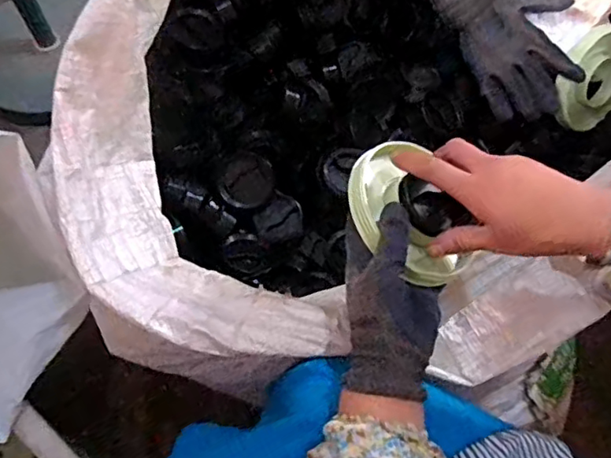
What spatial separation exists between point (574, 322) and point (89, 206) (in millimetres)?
447

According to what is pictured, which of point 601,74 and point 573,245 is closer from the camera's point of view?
point 573,245

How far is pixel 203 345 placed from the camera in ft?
1.647

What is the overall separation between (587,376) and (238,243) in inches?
25.65

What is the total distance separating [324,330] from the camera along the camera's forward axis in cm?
49.6

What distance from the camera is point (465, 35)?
70.2 cm

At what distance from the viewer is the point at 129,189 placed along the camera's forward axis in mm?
594

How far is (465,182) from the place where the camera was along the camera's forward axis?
1.432 feet

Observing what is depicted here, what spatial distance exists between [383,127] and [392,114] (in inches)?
0.99

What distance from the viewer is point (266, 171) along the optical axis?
713mm

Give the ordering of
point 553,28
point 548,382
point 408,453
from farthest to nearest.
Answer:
1. point 548,382
2. point 553,28
3. point 408,453

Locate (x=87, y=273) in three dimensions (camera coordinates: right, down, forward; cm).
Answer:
(-18.6, 3.8, 50.6)

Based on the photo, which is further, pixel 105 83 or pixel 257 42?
pixel 257 42

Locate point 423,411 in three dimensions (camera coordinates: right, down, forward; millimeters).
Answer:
(87, 134, 428)

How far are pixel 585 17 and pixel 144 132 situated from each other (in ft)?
1.760

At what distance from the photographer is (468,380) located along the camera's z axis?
0.493 metres

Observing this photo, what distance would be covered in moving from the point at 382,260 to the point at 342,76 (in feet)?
1.309

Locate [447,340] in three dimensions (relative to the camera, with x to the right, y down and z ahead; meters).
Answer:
(0.127, 0.099, 0.514)

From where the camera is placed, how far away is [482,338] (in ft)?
1.689

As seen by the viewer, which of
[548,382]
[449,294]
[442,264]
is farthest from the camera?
[548,382]

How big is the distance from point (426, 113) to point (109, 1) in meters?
0.408

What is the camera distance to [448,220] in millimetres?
484
